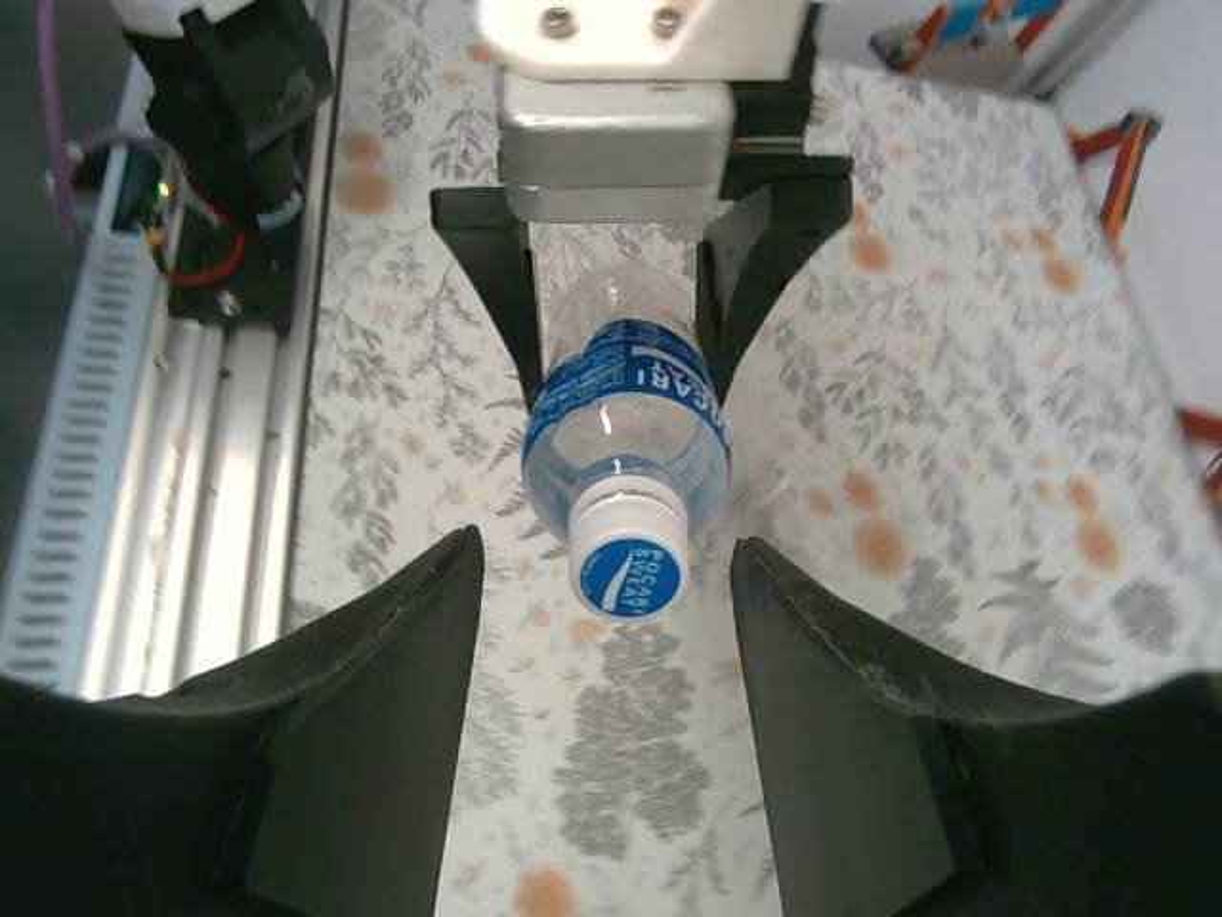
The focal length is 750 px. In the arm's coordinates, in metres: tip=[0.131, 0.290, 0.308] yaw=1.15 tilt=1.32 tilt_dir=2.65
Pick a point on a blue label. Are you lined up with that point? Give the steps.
Blue label: at (631, 577)
Where the gripper would land if it went straight down: (565, 598)
Gap right in the picture ≈ 0.015 m
Gap up in the picture ≈ 0.004 m
Picture right, in the arm's axes = (cos(yaw), sin(yaw)) = (cos(1.15), sin(1.15)) = (0.408, 0.913)
Picture up, in the arm's axes = (-sin(yaw), cos(yaw)) = (-0.913, 0.408)
Move = gap right × picture right + gap up × picture up = 0.015 × (0.408, 0.913) + 0.004 × (-0.913, 0.408) = (0.002, 0.015) m
New position = tip + move = (0.131, 0.290) + (0.002, 0.015) = (0.133, 0.305) m
Length of the move = √(0.002² + 0.015²) = 0.015 m
Lined up (within 0.02 m)? 0.015 < 0.02, so yes
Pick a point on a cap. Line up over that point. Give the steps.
Cap: at (625, 520)
Where the gripper would land if it went straight down: (565, 598)
Gap right in the picture ≈ 0.012 m
Gap up in the picture ≈ 0.017 m
Picture right, in the arm's axes = (cos(yaw), sin(yaw)) = (cos(1.15), sin(1.15)) = (0.408, 0.913)
Picture up, in the arm's axes = (-sin(yaw), cos(yaw)) = (-0.913, 0.408)
Move = gap right × picture right + gap up × picture up = 0.012 × (0.408, 0.913) + 0.017 × (-0.913, 0.408) = (-0.011, 0.018) m
New position = tip + move = (0.131, 0.290) + (-0.011, 0.018) = (0.120, 0.308) m
Length of the move = √((-0.011)² + 0.018²) = 0.021 m
Already lined up (within 0.02 m)? 0.021 ≥ 0.02, so no
